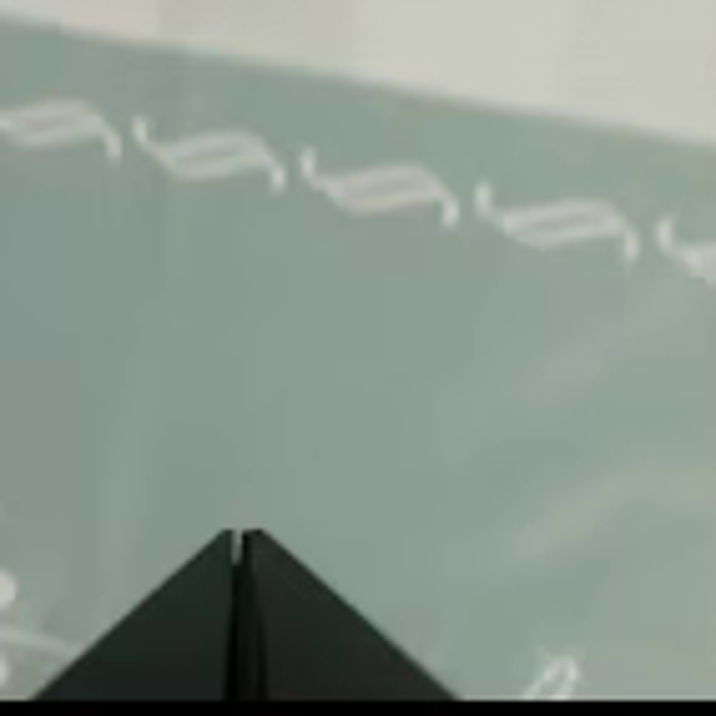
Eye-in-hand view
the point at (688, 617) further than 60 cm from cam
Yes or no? No
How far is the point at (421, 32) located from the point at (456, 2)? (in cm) 0.9 cm
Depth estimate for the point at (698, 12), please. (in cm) 22.4 cm
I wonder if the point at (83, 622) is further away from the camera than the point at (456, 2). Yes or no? Yes
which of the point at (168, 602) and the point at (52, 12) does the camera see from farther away The point at (52, 12)
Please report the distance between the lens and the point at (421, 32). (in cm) 22.9 cm
